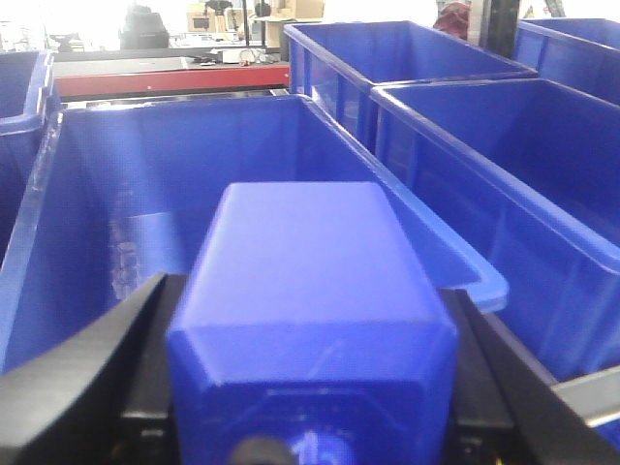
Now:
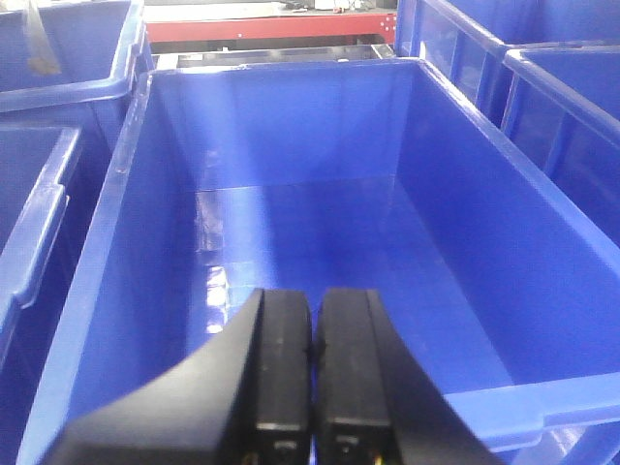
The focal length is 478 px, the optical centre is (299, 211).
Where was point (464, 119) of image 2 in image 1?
[336, 139]
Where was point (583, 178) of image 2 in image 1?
[434, 183]
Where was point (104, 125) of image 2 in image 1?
[18, 157]
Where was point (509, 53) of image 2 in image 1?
[373, 90]
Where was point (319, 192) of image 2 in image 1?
hidden
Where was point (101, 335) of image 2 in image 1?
[26, 317]
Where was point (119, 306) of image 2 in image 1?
[40, 299]
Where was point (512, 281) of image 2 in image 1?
hidden
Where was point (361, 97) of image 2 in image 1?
[256, 128]
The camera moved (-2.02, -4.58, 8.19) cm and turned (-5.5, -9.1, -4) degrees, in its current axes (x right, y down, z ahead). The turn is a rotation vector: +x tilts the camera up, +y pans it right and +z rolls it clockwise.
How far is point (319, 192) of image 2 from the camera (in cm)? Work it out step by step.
In image 1: hidden, so can't triangulate
Depth by eye ≈ 66.2 cm
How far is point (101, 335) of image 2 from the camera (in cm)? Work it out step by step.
In image 1: (26, 317)
Lens distortion: small
With the camera's turn undone = (26, 317) rotated by (5.5, 9.1, 4) degrees = (118, 249)
Disparity in y = 249 - 335 = -86 px
Pixels from centre = 249 - 211 = 38 px
Depth = (focal length · move down - pixels from centre · move ahead) / disparity = (478 · (-4.58) - 38 · 8.19) / (-86) = (-2189.24 - 311.22) / (-86) = -2500.46 / (-86) = 29.1 cm
